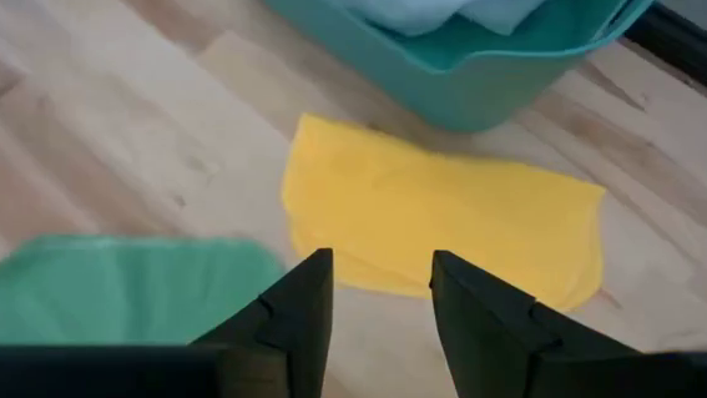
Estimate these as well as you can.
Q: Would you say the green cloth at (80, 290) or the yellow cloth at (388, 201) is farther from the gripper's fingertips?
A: green cloth
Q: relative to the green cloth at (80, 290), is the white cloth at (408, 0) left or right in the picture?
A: right
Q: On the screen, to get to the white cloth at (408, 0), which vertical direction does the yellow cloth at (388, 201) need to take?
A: up
